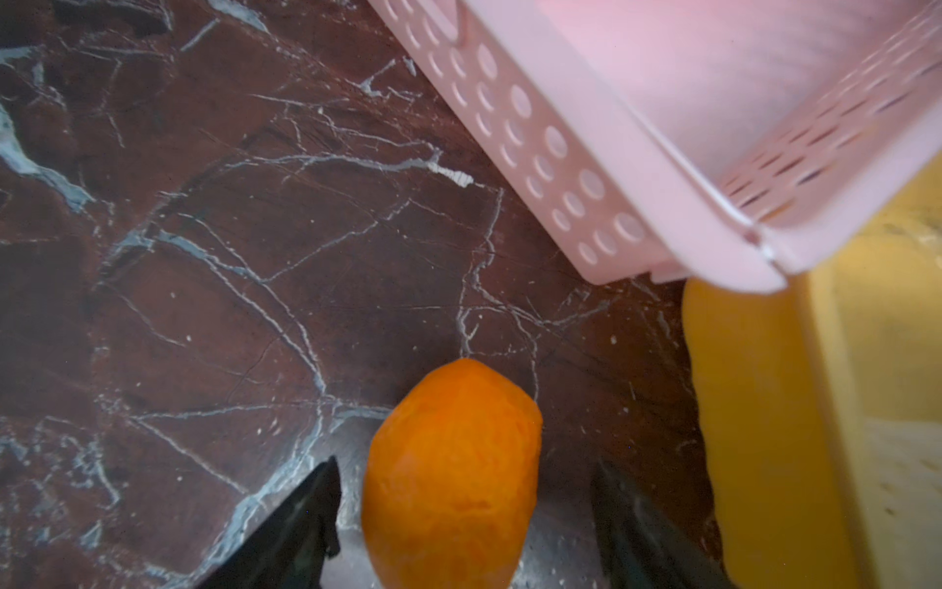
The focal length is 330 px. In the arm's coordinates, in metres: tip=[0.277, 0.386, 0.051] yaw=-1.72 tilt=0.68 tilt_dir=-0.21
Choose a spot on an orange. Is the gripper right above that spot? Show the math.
Orange: at (449, 479)
Where the gripper would land: (464, 479)
Offset right in the picture ≈ -0.005 m
Offset up in the picture ≈ 0.006 m
Picture right, in the arm's axes = (cos(yaw), sin(yaw)) = (cos(-1.72), sin(-1.72)) = (-0.149, -0.989)
Picture up, in the arm's axes = (-sin(yaw), cos(yaw)) = (0.989, -0.149)
Move = offset right × picture right + offset up × picture up = -0.005 × (-0.149, -0.989) + 0.006 × (0.989, -0.149) = (0.007, 0.004) m
Goal = tip + move = (0.277, 0.386) + (0.007, 0.004) = (0.284, 0.390) m
Distance to move = √(0.007² + 0.004²) = 0.008 m
Lined up (within 0.02 m)? 0.008 < 0.02, so yes
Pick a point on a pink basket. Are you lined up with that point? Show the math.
Pink basket: at (701, 138)
Where the gripper would land: (464, 479)
Offset right in the picture ≈ 0.110 m
Offset up in the picture ≈ 0.127 m
Picture right, in the arm's axes = (cos(yaw), sin(yaw)) = (cos(-1.72), sin(-1.72)) = (-0.149, -0.989)
Picture up, in the arm's axes = (-sin(yaw), cos(yaw)) = (0.989, -0.149)
Move = offset right × picture right + offset up × picture up = 0.110 × (-0.149, -0.989) + 0.127 × (0.989, -0.149) = (0.109, -0.128) m
Goal = tip + move = (0.277, 0.386) + (0.109, -0.128) = (0.386, 0.258) m
Distance to move = √(0.109² + (-0.128)²) = 0.168 m
Lined up (within 0.02 m)? 0.168 ≥ 0.02, so no
